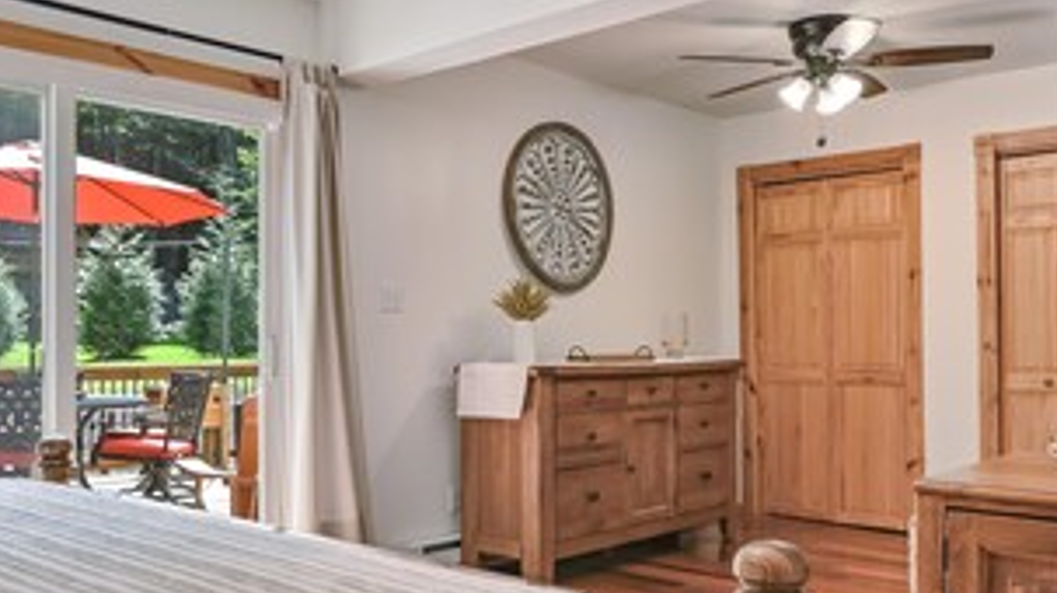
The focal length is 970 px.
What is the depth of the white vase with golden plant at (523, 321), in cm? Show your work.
Opposite edges: (525, 276), (525, 365)
Physical size ≈ 40.1 cm
Size in pixels = 365 - 276 = 89 px
Depth = focal length · physical size / size in pixels = 970 · 40.1 / 89 = 437.0 cm
